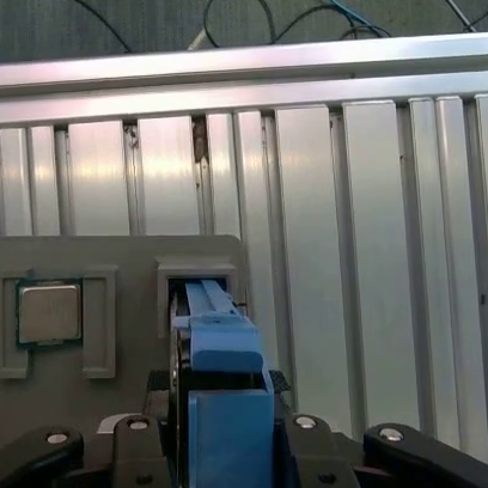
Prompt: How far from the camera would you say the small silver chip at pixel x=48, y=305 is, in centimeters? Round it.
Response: 26 cm.

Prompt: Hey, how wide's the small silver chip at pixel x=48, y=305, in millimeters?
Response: 32 mm.

